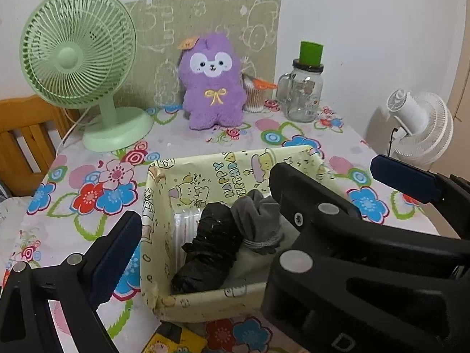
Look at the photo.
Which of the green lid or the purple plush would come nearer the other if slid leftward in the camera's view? the green lid
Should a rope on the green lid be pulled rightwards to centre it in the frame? no
